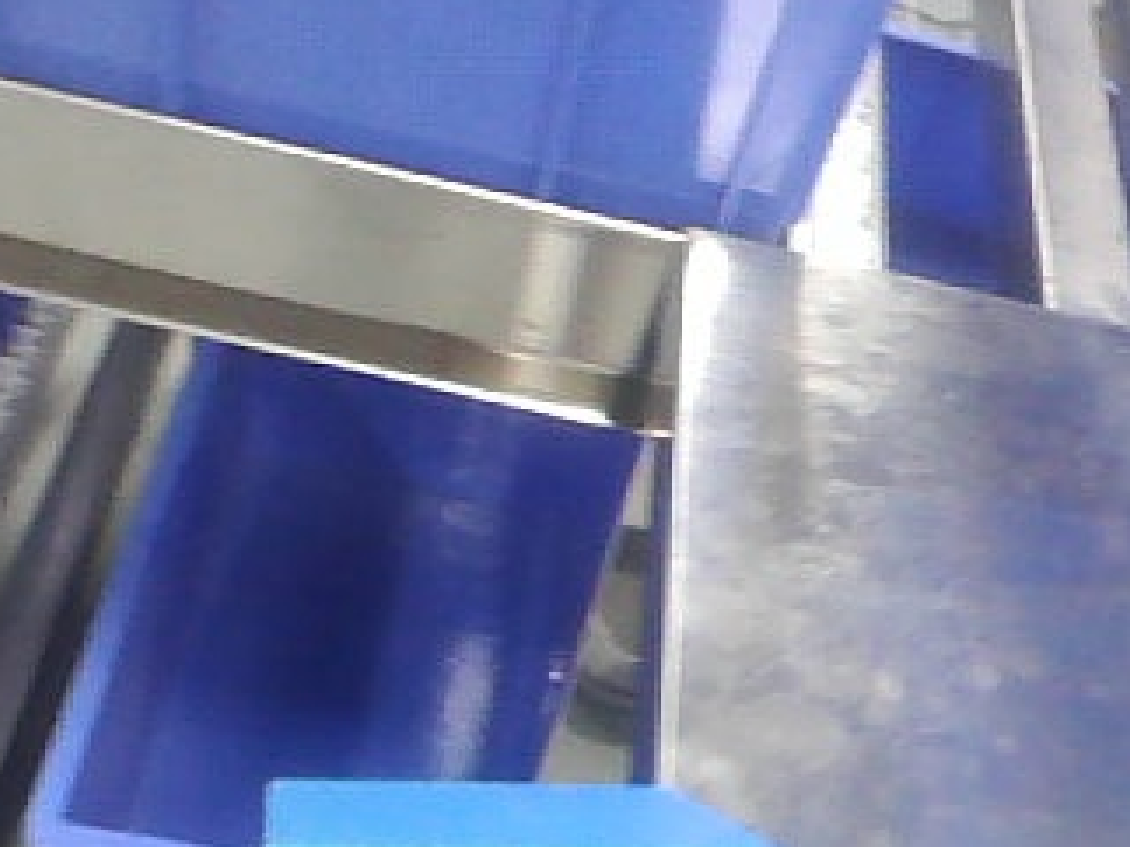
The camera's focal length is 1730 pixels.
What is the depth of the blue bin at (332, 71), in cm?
59.4
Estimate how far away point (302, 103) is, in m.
0.603
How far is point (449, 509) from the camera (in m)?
1.203
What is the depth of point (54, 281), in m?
0.649
